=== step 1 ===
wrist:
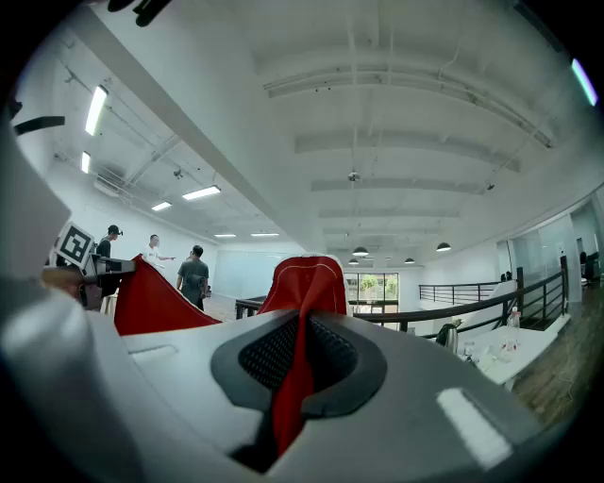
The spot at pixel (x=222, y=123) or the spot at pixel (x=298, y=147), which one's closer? That's the spot at pixel (x=222, y=123).
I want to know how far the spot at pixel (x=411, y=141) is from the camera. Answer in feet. About 6.3 feet from the camera.
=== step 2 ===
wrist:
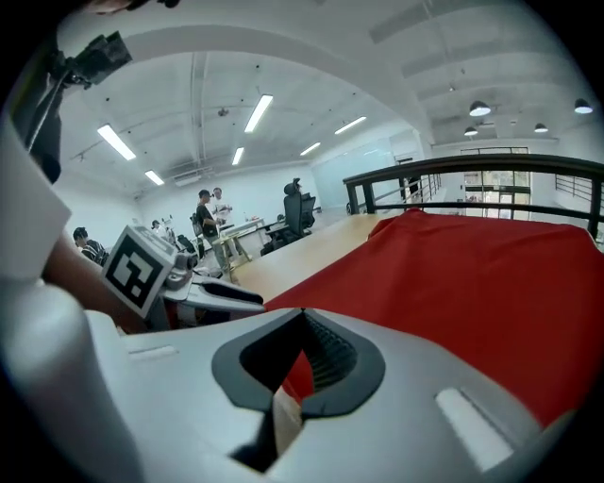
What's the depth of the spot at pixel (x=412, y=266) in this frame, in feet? Its depth is about 0.9 feet.
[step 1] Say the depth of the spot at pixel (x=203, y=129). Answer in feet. Roughly 2.4 feet from the viewpoint.
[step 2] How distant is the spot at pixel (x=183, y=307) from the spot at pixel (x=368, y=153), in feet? They're about 20.6 feet apart.
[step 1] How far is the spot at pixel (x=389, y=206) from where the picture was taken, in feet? Maybe 13.7 feet.
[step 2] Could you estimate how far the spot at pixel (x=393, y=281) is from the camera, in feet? That's 0.9 feet.
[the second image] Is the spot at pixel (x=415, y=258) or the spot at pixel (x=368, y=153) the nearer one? The spot at pixel (x=415, y=258), by the look of it.
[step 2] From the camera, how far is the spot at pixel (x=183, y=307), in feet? 0.4 feet from the camera.
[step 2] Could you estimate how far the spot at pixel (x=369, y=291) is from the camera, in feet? The camera is 0.9 feet from the spot at pixel (x=369, y=291).
